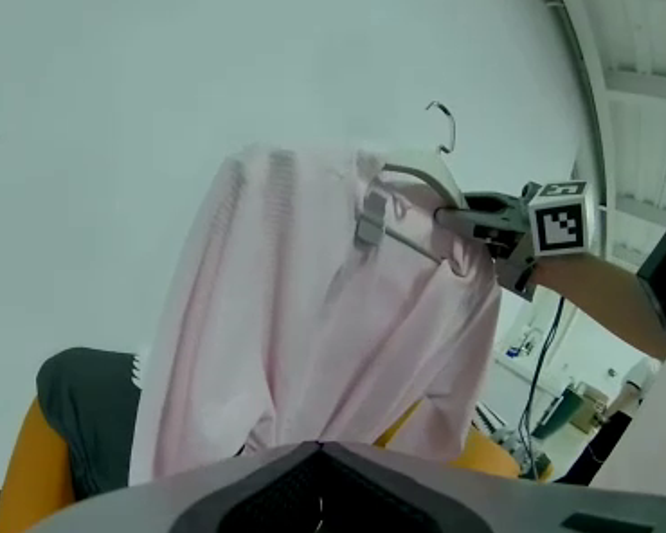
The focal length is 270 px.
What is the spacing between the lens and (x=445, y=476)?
69 mm

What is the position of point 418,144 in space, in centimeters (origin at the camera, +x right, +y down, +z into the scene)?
(23.6, -34.1, 73.3)

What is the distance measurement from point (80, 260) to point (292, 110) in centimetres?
49.0

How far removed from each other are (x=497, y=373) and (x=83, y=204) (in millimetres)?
1863

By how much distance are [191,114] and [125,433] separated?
24.30 inches

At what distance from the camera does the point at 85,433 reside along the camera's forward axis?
1.090 feet

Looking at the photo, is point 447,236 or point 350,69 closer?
point 447,236

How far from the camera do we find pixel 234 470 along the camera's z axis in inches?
2.74

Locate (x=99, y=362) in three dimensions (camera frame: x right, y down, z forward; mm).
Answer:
(-442, 167, 390)

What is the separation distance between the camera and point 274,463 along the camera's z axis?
3.00 inches

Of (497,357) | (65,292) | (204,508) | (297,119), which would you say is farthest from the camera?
(497,357)

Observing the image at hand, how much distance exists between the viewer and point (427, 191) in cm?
35.5

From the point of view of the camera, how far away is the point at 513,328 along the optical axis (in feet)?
5.320

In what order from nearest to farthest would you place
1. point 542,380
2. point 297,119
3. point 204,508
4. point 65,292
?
point 204,508 → point 65,292 → point 297,119 → point 542,380

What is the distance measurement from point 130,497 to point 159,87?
561 millimetres

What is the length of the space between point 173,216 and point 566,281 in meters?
0.625

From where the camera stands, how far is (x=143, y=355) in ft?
1.492

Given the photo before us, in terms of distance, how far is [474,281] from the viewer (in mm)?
371

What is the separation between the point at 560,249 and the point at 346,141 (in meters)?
0.488

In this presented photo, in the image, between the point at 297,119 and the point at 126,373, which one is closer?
the point at 126,373

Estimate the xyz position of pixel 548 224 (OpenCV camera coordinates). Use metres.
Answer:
(0.242, -0.055, 0.270)

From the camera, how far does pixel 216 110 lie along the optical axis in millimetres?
453

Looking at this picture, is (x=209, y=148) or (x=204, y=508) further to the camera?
(x=209, y=148)
